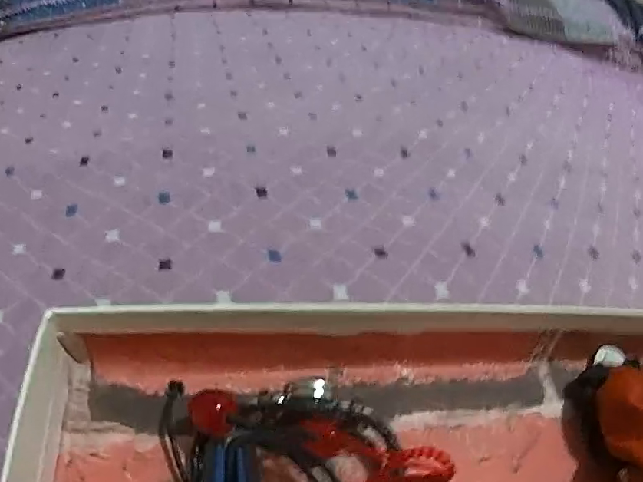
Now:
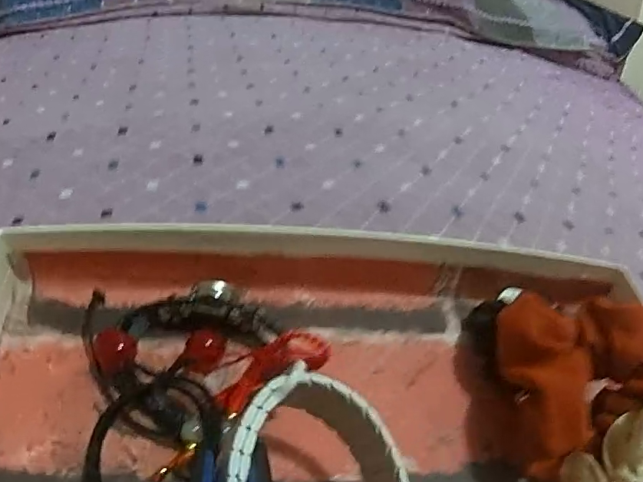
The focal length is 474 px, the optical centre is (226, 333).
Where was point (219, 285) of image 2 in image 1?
[318, 383]
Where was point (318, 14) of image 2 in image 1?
[350, 7]
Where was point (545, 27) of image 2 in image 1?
[574, 18]
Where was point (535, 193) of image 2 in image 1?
[602, 219]
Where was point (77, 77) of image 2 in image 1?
[102, 83]
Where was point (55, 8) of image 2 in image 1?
[69, 5]
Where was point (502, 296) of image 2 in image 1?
[597, 359]
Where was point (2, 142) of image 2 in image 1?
[27, 166]
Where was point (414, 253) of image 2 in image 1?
[521, 324]
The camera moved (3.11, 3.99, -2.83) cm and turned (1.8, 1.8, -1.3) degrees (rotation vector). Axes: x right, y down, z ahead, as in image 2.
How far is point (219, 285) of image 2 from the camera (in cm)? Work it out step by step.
Match in image 1: (318, 383)
Lens distortion: small
Corrected for the turn = (318, 383) rotated by (-1.8, -1.8, 1.3) degrees = (302, 400)
Shift in y = 400 - 285 = 115 px
Pixels from centre = 400 - 333 = 67 px
Depth = (focal length × move down - pixels from centre × move ahead) / shift = (474 × 3.99 - 67 × (-2.83)) / 115 = (1891.26 - (-189.61)) / 115 = 2080.87 / 115 = 18.1 cm
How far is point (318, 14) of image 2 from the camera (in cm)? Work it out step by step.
Match in image 1: (350, 7)
Lens distortion: too large to triangulate
Depth ≈ 60.9 cm
